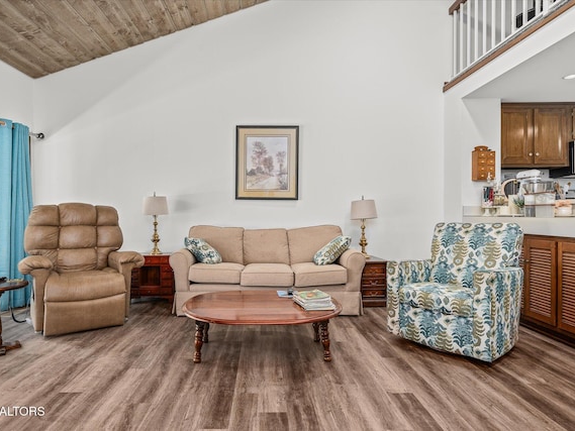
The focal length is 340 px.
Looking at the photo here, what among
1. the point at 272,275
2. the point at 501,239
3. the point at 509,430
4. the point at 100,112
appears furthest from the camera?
the point at 100,112

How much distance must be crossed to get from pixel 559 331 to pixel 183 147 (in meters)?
4.29

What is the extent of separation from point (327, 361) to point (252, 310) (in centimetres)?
64

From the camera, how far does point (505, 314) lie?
2.48 metres

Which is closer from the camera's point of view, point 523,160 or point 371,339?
point 371,339

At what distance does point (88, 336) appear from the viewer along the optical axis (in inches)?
112

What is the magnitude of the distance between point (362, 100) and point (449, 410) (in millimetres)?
3684

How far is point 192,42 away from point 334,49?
6.08 ft

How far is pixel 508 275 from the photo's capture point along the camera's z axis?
2482mm

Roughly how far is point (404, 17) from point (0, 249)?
18.1 feet

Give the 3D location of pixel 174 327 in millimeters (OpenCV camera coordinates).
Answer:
(-1047, 1036, 3142)

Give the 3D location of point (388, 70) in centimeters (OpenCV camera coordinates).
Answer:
(131, -190, 452)

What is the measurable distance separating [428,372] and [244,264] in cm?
229

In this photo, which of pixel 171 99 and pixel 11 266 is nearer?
pixel 11 266

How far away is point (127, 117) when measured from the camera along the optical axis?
14.4 ft

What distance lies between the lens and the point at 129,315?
3508mm

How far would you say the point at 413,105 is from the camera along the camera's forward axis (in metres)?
4.54

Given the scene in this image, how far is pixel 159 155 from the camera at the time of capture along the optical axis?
14.5ft

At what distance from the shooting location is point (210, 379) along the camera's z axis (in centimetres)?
214

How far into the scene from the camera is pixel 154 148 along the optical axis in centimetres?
441

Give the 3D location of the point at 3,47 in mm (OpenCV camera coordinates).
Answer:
(-3013, -1778, 3553)

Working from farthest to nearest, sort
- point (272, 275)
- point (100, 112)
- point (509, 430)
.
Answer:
1. point (100, 112)
2. point (272, 275)
3. point (509, 430)

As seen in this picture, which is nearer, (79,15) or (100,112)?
(79,15)
